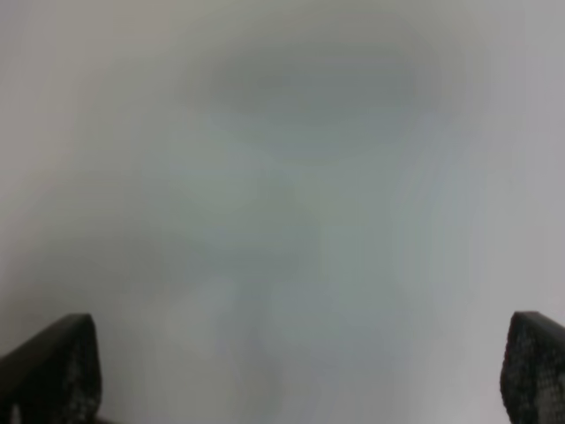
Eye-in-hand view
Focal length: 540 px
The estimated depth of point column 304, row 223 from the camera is 13.5 in.
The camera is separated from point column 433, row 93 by 14.2 in.
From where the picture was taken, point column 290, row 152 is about 14.0 in away.
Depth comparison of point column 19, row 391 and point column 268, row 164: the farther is point column 268, row 164.
